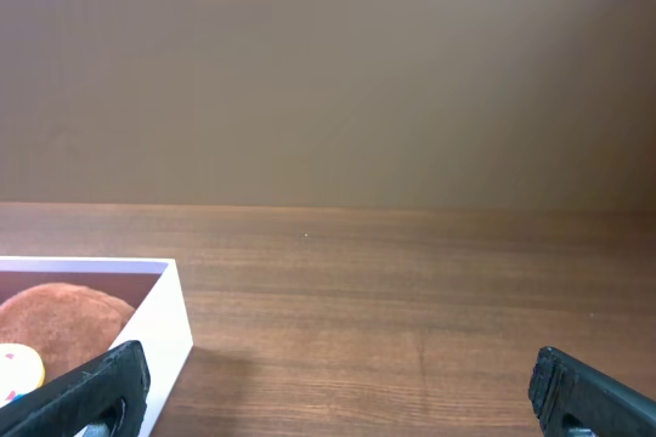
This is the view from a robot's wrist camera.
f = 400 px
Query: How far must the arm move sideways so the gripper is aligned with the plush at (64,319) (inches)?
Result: Taken left-right from the claw, the plush at (64,319) is located 8 in left.
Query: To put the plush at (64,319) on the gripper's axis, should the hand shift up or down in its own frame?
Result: To aim directly at the plush at (64,319), the end effector must shift, in its own frame, down.
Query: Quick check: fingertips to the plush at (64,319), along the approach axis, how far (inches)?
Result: In the pointing direction, the distance still to close between the jaws and the plush at (64,319) is 6 in.
